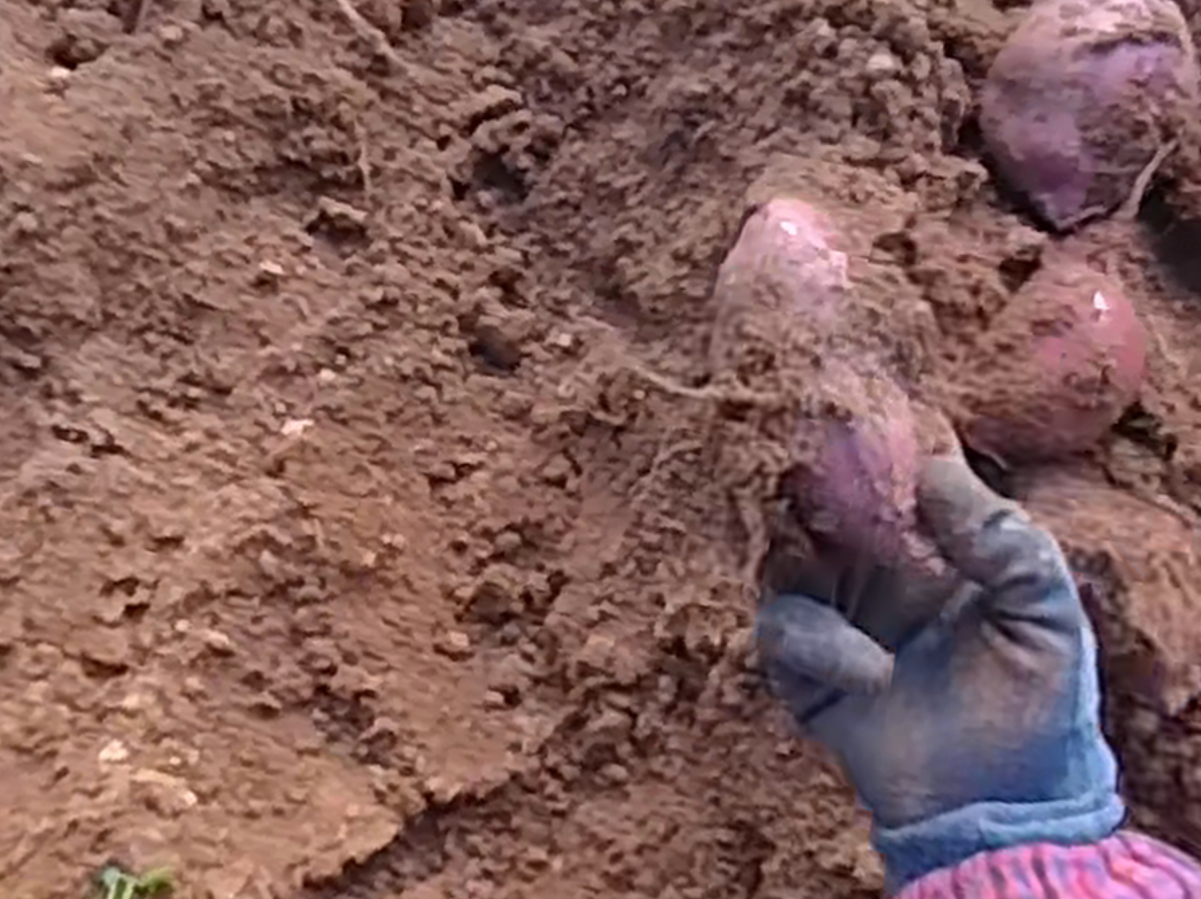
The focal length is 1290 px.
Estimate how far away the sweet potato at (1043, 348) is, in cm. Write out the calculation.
Endpoints: (1047, 259), (1047, 463)
Actual size ≈ 10.0 cm
Size in pixels = 463 - 259 = 204 px
Depth = focal length * actual size / size in pixels = 1290 * 10.0 / 204 = 63.2 cm
